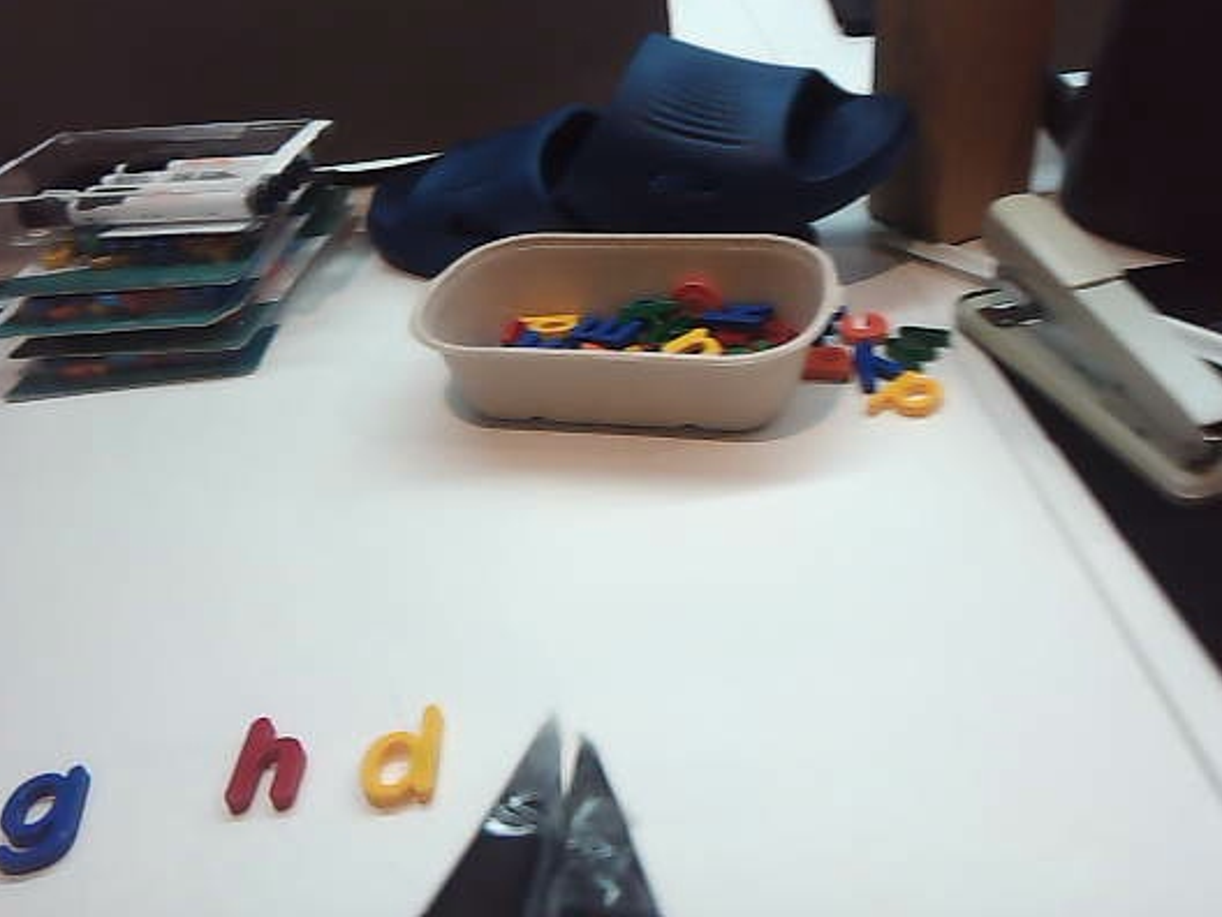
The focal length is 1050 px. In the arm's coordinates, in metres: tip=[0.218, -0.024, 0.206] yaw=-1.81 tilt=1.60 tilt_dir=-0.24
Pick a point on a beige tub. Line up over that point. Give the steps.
Beige tub: pixel (628, 332)
Going straight down, the gripper lands: below the image
Offset right in the image ≈ -0.033 m
Offset up in the image ≈ 0.382 m
Image right, in the arm's axes = (cos(yaw), sin(yaw)) = (cos(-1.81), sin(-1.81)) = (-0.237, -0.972)
Image up, in the arm's axes = (-sin(yaw), cos(yaw)) = (0.972, -0.237)
Move = offset right × image right + offset up × image up = -0.033 × (-0.237, -0.972) + 0.382 × (0.972, -0.237) = (0.379, -0.058) m
Goal = tip + move = (0.218, -0.024) + (0.379, -0.058) = (0.597, -0.082) m
Length of the move = √(0.379² + (-0.058)²) = 0.383 m
Lined up before moving (within 0.02 m)? 0.383 ≥ 0.02, so no
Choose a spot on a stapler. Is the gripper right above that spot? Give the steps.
Stapler: pixel (1102, 341)
Going straight down, the gripper lands: below the image
Offset right in the image ≈ 0.163 m
Offset up in the image ≈ 0.306 m
Image right, in the arm's axes = (cos(yaw), sin(yaw)) = (cos(-1.81), sin(-1.81)) = (-0.237, -0.972)
Image up, in the arm's axes = (-sin(yaw), cos(yaw)) = (0.972, -0.237)
Move = offset right × image right + offset up × image up = 0.163 × (-0.237, -0.972) + 0.306 × (0.972, -0.237) = (0.259, -0.231) m
Goal = tip + move = (0.218, -0.024) + (0.259, -0.231) = (0.477, -0.255) m
Length of the move = √(0.259² + (-0.231)²) = 0.347 m
Lined up (within 0.02 m)? 0.347 ≥ 0.02, so no
